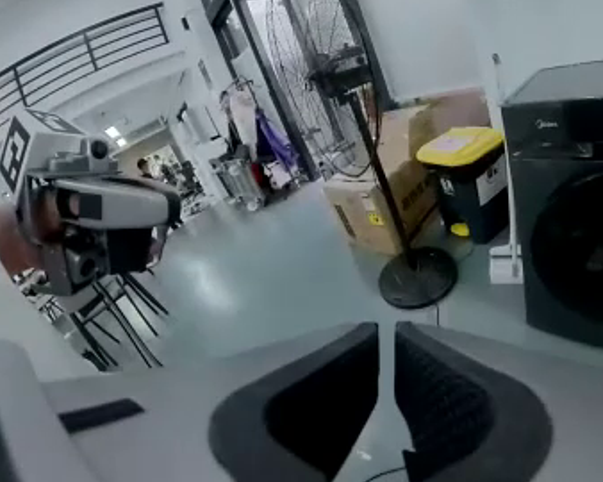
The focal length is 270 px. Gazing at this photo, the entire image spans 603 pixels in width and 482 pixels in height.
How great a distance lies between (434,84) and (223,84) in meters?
3.344

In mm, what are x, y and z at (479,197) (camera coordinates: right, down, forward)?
(824, -190, 1066)

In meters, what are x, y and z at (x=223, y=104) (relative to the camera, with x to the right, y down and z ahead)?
(-1.142, -1.801, 3.493)

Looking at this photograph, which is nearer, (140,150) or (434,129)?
(434,129)

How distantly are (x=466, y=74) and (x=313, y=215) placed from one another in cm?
181.6

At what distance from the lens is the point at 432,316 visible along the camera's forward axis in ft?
3.593

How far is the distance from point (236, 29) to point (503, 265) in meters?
4.107

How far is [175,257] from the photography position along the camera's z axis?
369.7cm

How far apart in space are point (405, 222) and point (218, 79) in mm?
3705

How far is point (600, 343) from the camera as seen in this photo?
20.81 inches

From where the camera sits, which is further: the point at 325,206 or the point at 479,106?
the point at 325,206

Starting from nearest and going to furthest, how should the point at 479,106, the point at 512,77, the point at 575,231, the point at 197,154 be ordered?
the point at 575,231, the point at 512,77, the point at 479,106, the point at 197,154

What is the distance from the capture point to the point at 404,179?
55.31 inches

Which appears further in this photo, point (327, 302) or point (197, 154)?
point (197, 154)

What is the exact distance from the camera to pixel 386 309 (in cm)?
128.7

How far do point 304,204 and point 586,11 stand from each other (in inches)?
110.36

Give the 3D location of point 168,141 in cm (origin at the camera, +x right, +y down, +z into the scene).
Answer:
(-311.9, -211.4, 594.4)

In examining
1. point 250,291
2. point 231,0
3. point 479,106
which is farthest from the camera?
point 231,0

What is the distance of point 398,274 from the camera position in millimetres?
1376

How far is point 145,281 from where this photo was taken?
11.510 ft

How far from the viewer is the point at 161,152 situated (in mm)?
5993

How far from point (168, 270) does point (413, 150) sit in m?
3.168

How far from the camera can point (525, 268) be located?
0.646 metres
